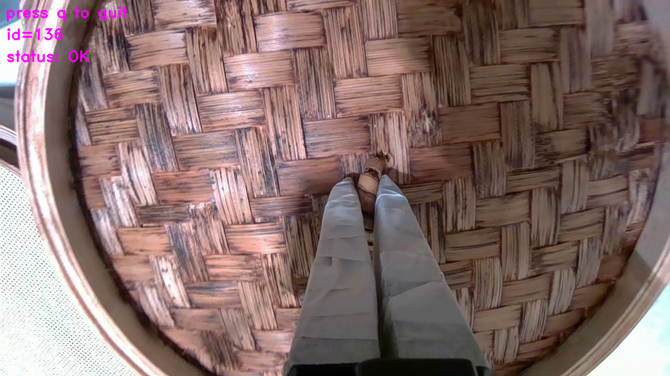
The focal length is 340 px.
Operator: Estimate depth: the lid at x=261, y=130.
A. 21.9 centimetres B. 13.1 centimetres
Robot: B.
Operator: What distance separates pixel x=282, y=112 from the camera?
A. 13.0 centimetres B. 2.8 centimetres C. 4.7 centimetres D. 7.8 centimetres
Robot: A.
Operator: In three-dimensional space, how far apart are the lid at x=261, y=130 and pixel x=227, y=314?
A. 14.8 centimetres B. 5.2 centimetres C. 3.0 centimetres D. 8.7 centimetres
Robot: D.
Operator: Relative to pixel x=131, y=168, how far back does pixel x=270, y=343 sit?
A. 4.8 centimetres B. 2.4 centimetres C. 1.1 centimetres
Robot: B.
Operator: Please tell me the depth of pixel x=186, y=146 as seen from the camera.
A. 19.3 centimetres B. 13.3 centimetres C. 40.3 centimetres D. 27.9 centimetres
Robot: B.
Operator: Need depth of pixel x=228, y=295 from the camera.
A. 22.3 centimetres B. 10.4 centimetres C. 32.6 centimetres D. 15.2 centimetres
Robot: D.
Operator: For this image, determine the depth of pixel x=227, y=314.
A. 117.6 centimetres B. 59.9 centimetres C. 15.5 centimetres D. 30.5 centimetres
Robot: C.
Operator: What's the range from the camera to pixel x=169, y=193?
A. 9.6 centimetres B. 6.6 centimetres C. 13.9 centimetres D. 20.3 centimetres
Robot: C.
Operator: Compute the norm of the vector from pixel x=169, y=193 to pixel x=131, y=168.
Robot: 1.8 centimetres
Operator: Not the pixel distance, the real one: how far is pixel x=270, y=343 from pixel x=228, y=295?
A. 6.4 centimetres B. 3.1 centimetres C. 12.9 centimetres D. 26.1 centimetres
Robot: B.
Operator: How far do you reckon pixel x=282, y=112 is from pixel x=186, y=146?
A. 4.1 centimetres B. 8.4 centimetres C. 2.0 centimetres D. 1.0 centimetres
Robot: A.
